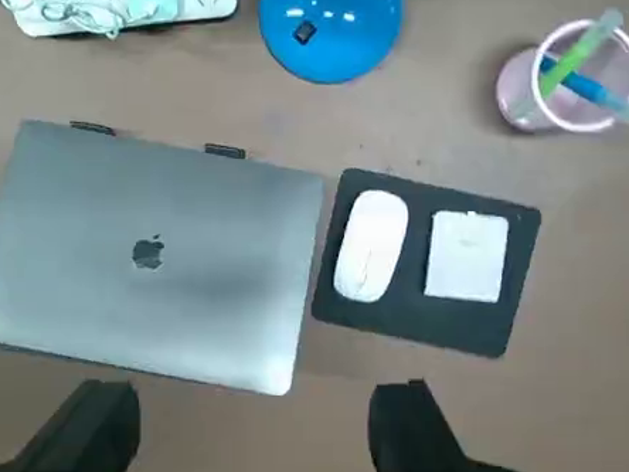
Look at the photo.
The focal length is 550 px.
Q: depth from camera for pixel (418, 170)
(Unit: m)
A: approx. 0.557 meters
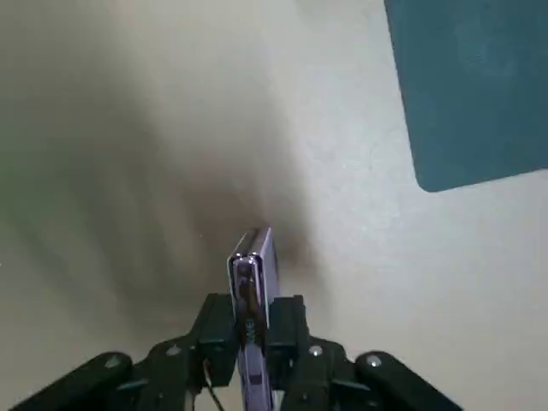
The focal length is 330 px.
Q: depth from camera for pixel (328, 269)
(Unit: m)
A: approx. 0.227 meters
